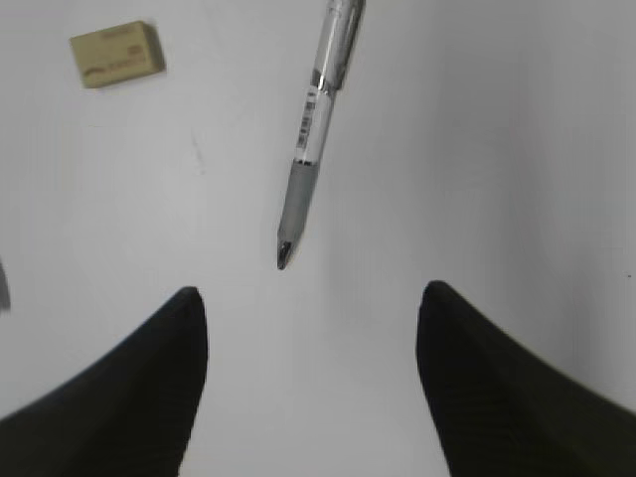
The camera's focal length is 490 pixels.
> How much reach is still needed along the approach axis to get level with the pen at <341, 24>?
Roughly 12.3 cm ahead of the tips.
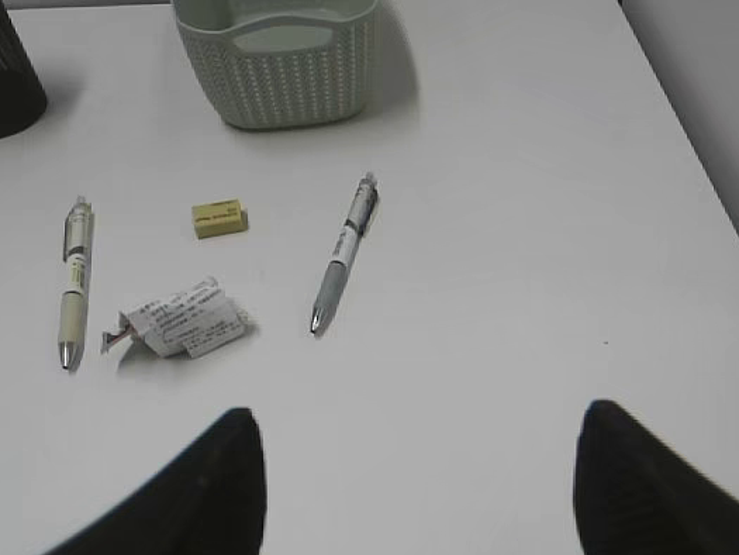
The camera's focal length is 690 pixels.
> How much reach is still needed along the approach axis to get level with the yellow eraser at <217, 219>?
Roughly 35.1 cm ahead of the tips.
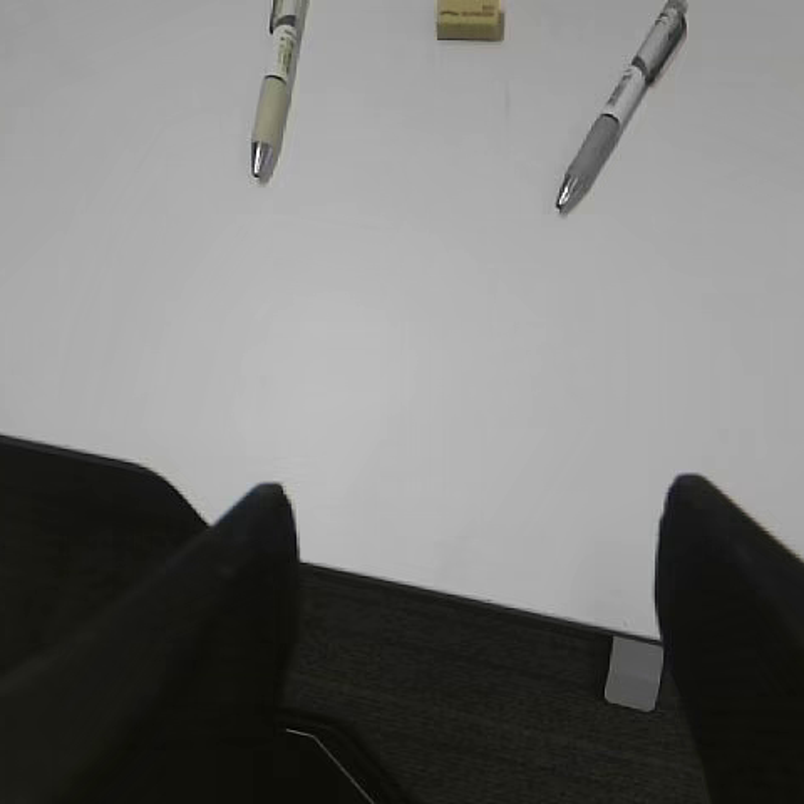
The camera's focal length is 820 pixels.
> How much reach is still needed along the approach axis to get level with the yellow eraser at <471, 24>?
Roughly 34.4 cm ahead of the tips.
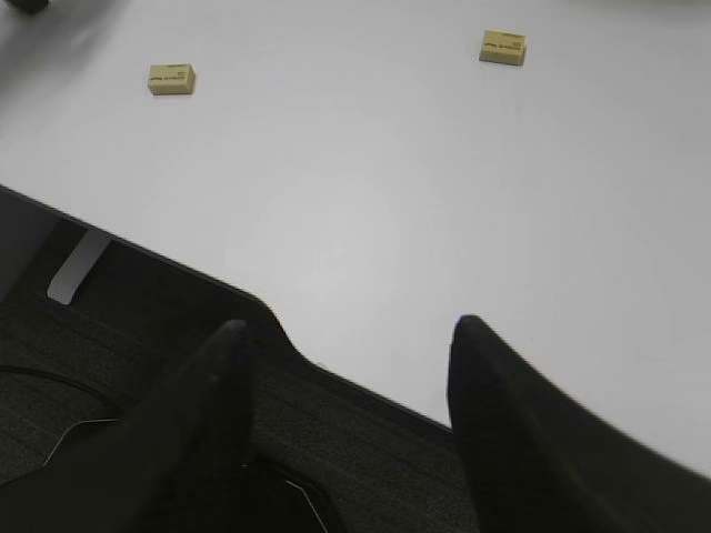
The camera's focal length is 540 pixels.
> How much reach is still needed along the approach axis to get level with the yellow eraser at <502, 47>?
Roughly 34.0 cm ahead of the tips.
